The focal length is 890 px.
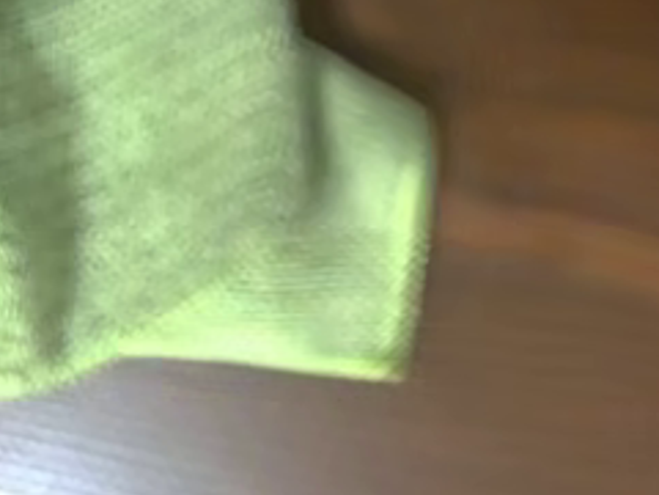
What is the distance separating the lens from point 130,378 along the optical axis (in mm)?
232

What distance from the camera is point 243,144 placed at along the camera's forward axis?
0.680 feet

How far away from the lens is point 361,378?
0.228 m

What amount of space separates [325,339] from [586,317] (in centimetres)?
6.3

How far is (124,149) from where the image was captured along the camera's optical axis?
0.205m

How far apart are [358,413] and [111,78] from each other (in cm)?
10.3

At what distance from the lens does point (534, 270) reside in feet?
0.731

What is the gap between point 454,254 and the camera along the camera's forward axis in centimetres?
22.4

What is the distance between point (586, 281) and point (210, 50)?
0.106m

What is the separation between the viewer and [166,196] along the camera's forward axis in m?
0.207

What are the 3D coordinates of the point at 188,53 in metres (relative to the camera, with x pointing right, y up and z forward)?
(-0.033, 0.045, 0.204)

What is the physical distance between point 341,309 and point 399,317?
14mm

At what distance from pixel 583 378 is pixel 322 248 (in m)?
0.070

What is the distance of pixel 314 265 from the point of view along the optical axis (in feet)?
0.710

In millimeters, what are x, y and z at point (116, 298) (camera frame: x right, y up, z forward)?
(-51, -12, 209)

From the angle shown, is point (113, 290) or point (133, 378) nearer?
point (113, 290)

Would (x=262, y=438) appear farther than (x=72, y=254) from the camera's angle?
Yes

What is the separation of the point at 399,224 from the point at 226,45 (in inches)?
2.32

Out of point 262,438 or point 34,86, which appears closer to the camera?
point 34,86

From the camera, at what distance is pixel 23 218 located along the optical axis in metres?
0.195

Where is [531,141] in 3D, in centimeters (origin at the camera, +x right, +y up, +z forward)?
(4.8, 2.6, 22.0)
